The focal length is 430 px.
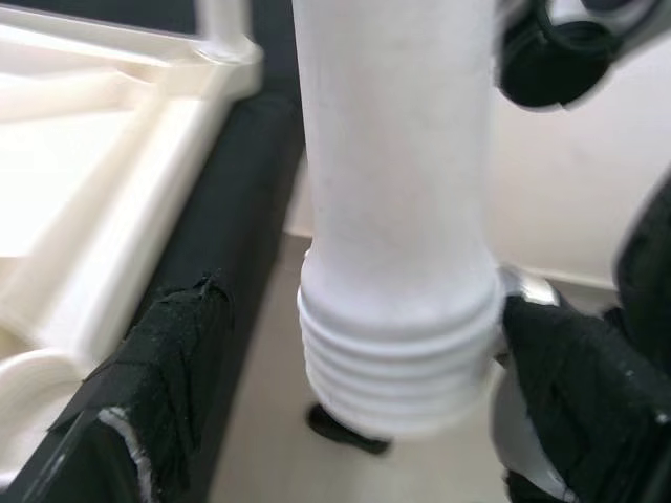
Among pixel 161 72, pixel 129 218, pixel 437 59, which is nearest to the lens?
pixel 437 59

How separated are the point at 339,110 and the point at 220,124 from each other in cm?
29.6

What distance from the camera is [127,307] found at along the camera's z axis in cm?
21.7

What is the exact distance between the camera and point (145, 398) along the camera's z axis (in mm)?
62

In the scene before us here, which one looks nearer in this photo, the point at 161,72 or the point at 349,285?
the point at 349,285

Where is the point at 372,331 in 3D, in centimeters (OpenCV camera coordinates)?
(0.7, 1.5, 8.5)

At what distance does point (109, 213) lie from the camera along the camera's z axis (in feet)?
0.81

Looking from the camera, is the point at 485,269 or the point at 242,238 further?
the point at 242,238

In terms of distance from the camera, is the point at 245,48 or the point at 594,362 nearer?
the point at 594,362

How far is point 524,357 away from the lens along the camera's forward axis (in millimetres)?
85

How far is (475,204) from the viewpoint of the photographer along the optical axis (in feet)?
0.27

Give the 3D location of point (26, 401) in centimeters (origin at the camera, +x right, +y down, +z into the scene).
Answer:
(-13.9, 6.6, 19.0)

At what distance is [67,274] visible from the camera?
22.6cm

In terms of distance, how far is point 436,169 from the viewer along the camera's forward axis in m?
0.07

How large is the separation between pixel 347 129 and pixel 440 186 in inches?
0.75

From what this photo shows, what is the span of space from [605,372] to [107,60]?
1.385 ft

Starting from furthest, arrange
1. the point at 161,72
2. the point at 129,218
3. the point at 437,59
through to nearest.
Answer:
the point at 161,72 > the point at 129,218 > the point at 437,59

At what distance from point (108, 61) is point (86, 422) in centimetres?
39.4

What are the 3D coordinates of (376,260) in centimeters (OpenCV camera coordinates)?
(0.7, 0.1, 8.2)

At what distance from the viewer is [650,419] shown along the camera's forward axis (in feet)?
0.20

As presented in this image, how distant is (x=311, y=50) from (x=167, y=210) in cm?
21.9

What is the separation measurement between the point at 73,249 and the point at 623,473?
259 millimetres

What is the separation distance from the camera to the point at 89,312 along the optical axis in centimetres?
21.0
